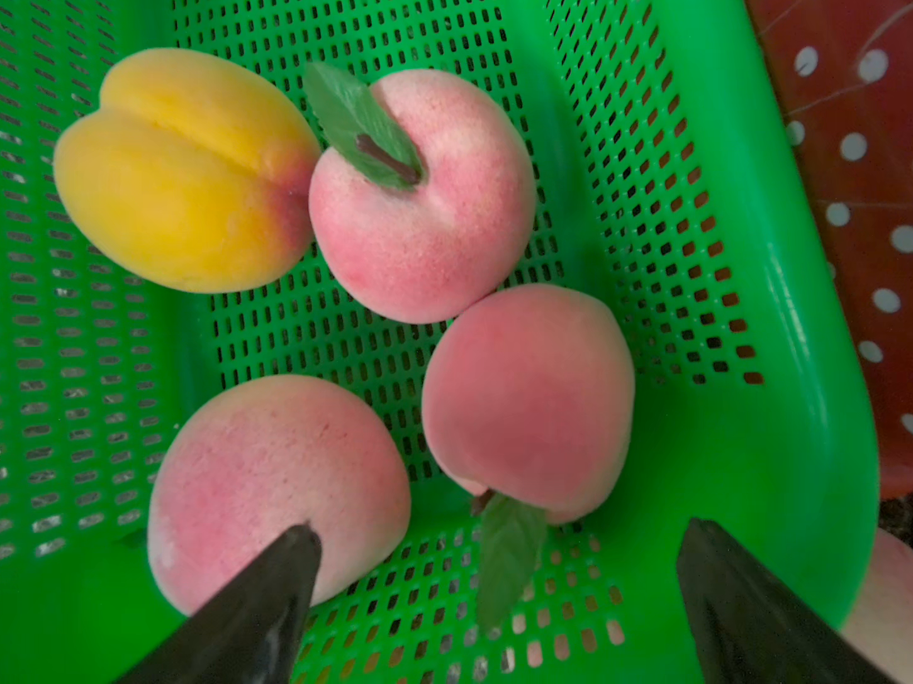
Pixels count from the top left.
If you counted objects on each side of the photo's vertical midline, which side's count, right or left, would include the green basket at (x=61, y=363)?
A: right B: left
B: left
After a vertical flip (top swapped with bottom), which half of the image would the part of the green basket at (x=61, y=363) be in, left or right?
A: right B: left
B: left
